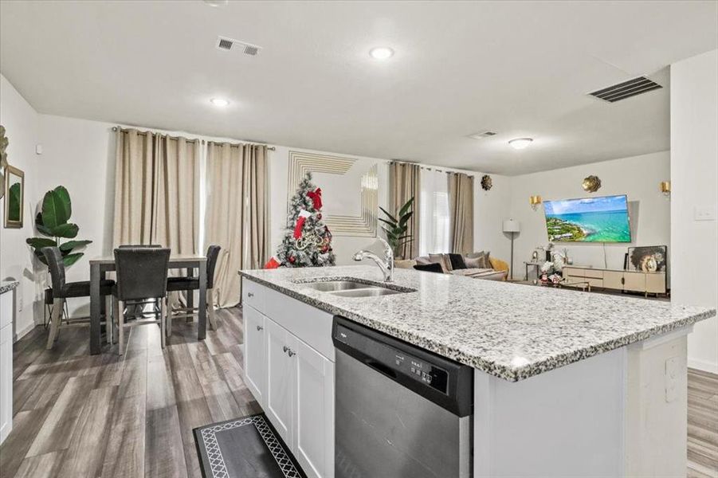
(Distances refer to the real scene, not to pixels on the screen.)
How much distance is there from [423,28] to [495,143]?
3.54 meters

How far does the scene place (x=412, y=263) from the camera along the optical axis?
594 cm

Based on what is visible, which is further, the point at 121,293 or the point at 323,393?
the point at 121,293

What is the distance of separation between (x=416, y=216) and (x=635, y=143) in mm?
3573

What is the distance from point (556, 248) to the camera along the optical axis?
7715 mm

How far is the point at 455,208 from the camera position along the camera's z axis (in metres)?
7.73

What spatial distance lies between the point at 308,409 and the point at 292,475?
0.44 m

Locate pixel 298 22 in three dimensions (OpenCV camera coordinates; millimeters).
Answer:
(-399, -1424, 2467)

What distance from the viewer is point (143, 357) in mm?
3188

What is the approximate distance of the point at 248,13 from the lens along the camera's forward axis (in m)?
2.36

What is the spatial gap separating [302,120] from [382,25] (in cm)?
222

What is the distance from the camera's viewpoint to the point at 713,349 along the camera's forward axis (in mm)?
2805

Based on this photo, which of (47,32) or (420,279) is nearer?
(420,279)

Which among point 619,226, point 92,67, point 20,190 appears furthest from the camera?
point 619,226

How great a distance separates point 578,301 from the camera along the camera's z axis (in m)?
1.37

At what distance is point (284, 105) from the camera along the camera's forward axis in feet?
13.2

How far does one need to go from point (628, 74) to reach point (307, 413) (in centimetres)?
371

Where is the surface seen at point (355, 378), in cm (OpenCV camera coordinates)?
(-1, 42, 114)

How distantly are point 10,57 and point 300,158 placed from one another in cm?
364

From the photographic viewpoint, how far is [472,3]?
88.2 inches

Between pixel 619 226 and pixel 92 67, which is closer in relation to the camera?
pixel 92 67

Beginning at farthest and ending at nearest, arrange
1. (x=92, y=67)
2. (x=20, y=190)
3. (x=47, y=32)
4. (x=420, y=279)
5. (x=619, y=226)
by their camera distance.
(x=619, y=226), (x=20, y=190), (x=92, y=67), (x=47, y=32), (x=420, y=279)

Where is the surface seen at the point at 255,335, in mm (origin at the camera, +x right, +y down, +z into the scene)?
(-613, 573, 2217)
